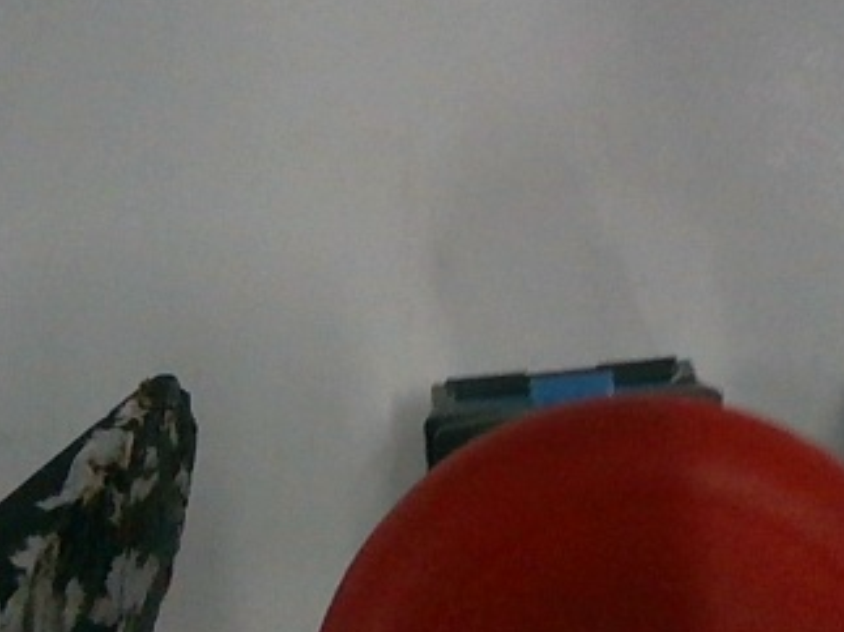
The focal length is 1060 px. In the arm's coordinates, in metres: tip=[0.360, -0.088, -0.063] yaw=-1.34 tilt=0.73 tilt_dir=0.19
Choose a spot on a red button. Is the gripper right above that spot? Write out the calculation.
Red button: at (644, 596)
Going straight down, the gripper lands at: (636, 404)
Error right in the image ≈ -0.004 m
Error up in the image ≈ -0.011 m
Image right, in the arm's axes = (cos(yaw), sin(yaw)) = (cos(-1.34), sin(-1.34)) = (0.229, -0.973)
Image up, in the arm's axes = (-sin(yaw), cos(yaw)) = (0.973, 0.229)
Move = error right × image right + error up × image up = -0.004 × (0.229, -0.973) + (-0.011) × (0.973, 0.229) = (-0.012, 0.001) m
New position = tip + move = (0.360, -0.088) + (-0.012, 0.001) = (0.348, -0.087) m
Distance to move = √((-0.012)² + 0.001²) = 0.012 m
Lined up (within 0.02 m)? 0.012 < 0.02, so yes
